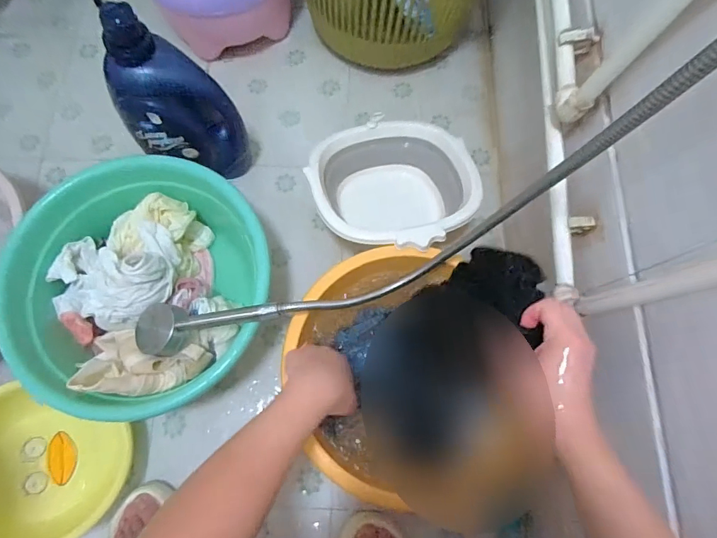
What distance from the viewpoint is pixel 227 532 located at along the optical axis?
0.896ft

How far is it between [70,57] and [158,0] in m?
0.236

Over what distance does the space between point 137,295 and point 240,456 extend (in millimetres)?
348

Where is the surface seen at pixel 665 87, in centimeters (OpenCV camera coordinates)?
(19.4, -11.6, 27.8)

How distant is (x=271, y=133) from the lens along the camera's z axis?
31.35 inches

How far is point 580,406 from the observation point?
35.6cm

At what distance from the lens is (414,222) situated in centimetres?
73.9

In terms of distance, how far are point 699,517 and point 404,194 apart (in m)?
0.563

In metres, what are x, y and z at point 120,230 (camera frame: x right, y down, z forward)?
(-0.393, -0.062, 0.621)

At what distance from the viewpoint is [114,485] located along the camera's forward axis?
53.4 centimetres

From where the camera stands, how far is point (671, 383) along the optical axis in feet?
1.252

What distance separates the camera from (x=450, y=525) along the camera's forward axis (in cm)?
62.1

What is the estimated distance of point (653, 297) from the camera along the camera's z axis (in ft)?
1.334

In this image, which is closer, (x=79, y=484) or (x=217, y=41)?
(x=79, y=484)

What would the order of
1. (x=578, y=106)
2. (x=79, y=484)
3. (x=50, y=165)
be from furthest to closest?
1. (x=50, y=165)
2. (x=79, y=484)
3. (x=578, y=106)

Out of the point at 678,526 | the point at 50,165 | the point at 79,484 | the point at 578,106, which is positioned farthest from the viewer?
the point at 50,165

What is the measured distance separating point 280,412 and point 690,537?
1.194ft

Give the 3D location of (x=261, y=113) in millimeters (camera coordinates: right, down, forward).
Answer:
(-202, -315, 803)

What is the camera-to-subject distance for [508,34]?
847 mm

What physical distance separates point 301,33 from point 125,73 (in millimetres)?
465

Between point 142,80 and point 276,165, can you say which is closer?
point 142,80

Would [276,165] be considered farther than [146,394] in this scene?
Yes

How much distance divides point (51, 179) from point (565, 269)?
2.966 feet
